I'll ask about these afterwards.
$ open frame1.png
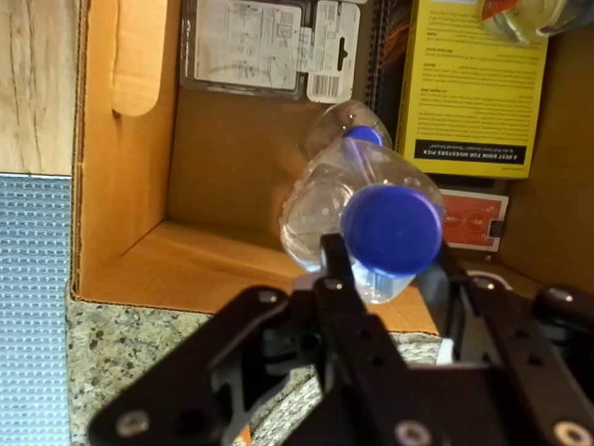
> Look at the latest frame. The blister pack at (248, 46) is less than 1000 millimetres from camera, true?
yes
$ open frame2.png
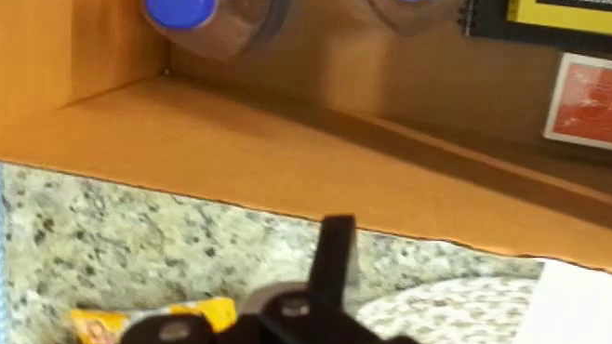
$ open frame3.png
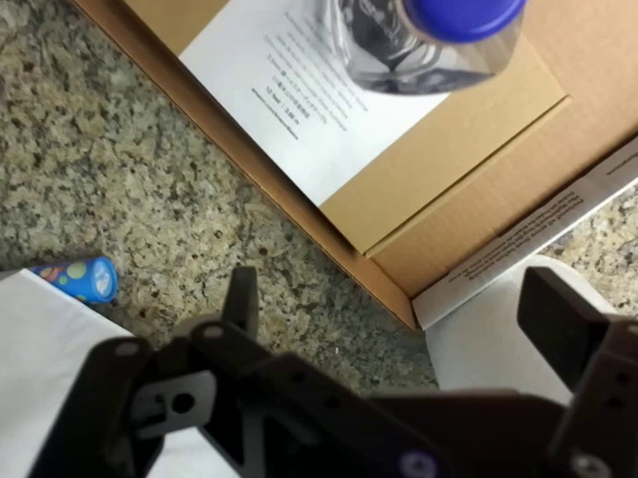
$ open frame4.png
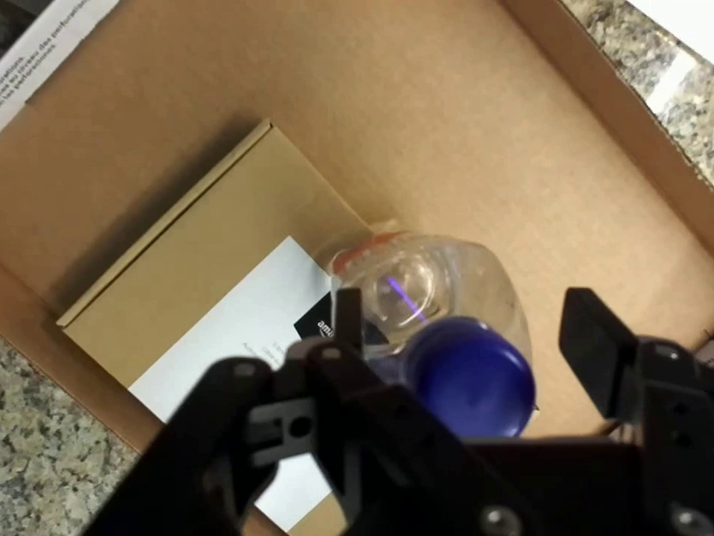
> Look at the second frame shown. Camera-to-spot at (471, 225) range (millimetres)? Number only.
302
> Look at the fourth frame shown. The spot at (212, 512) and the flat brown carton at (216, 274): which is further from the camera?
flat brown carton at (216, 274)
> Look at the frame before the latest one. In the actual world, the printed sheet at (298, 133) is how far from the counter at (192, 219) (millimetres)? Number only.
114
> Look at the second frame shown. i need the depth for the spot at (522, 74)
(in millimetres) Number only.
500
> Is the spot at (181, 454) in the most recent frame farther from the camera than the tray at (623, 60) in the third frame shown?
no
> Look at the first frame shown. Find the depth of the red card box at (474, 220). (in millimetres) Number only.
516
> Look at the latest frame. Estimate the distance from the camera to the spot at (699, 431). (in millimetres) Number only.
90
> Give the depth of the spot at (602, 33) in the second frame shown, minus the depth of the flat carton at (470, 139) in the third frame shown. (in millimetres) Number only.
154
